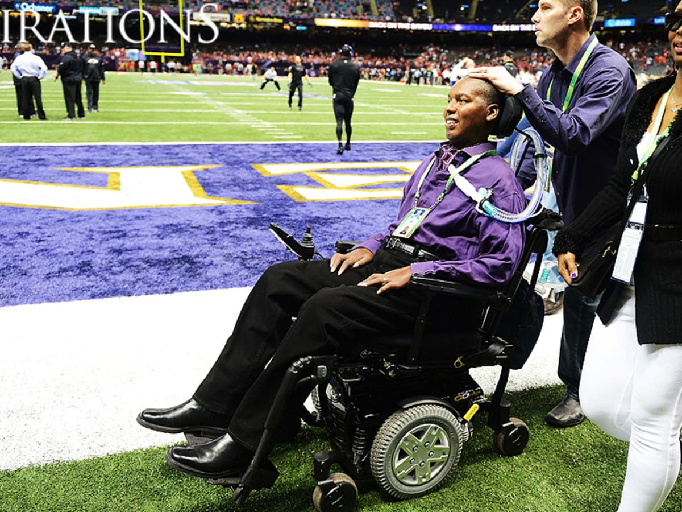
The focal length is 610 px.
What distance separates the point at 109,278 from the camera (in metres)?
4.66

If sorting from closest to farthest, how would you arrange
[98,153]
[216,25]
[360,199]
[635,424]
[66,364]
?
1. [635,424]
2. [66,364]
3. [360,199]
4. [98,153]
5. [216,25]

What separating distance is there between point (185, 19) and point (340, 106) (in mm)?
50867

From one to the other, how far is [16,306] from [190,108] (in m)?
15.1

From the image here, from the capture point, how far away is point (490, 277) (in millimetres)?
2244

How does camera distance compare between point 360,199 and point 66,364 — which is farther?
point 360,199

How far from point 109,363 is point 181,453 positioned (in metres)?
1.35

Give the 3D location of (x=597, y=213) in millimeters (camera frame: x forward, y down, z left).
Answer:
(2090, -144, -873)

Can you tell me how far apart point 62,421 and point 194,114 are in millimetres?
14882

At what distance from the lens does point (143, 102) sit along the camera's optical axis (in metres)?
19.9

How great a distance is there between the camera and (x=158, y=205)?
6.87m

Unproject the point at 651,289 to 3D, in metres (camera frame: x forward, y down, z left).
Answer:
(1.81, 0.10, -0.92)

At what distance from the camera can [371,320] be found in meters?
2.20

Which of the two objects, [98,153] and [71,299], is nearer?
[71,299]

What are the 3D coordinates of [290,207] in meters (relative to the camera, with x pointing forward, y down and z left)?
(6.91, -0.54, 0.57)

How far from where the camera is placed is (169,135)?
40.0 feet

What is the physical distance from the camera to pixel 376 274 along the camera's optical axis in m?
2.31

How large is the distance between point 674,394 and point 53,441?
2.37 meters

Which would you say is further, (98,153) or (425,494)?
(98,153)

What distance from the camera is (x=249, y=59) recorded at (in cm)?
5503

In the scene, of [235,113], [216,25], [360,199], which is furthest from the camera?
[216,25]

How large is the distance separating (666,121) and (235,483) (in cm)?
182

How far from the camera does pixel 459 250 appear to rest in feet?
7.84
